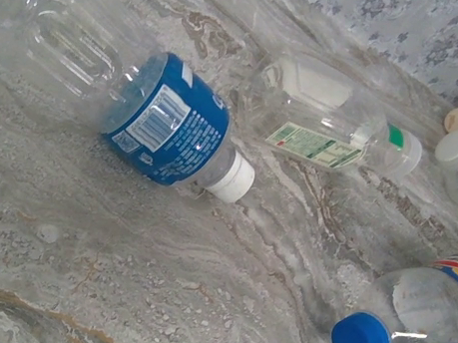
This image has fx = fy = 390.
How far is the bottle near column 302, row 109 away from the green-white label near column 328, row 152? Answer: I'd say 2.0 inches.
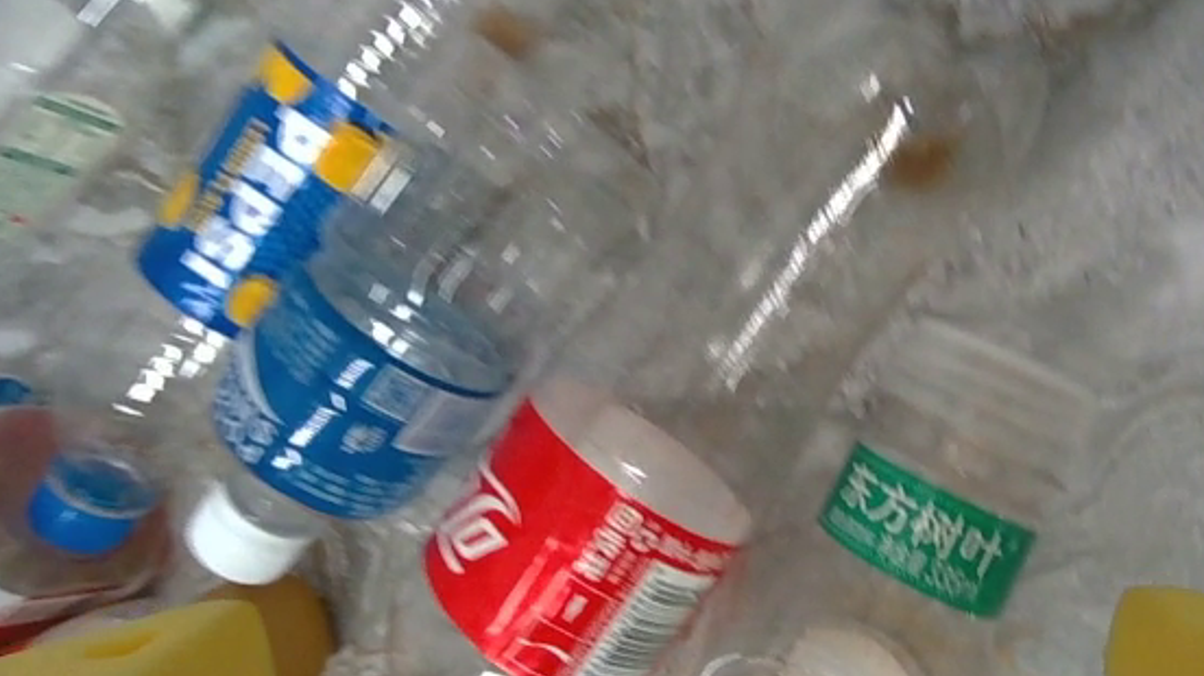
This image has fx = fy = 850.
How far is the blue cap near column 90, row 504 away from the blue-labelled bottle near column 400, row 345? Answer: I'd say 5.6 inches.
